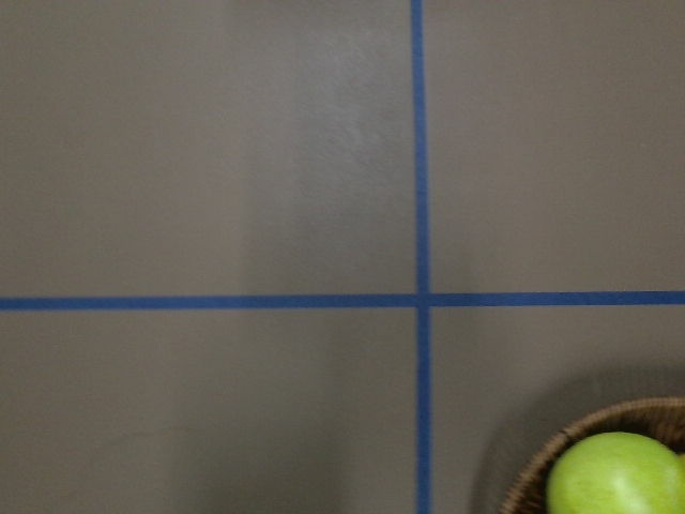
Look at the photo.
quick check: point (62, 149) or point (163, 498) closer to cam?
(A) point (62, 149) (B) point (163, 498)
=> B
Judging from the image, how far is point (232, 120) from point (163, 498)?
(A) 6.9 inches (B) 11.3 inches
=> B
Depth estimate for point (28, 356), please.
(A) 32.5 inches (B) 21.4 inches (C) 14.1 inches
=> C
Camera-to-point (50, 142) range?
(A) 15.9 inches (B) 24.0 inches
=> A
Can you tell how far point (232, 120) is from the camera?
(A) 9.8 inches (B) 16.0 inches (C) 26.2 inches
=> B
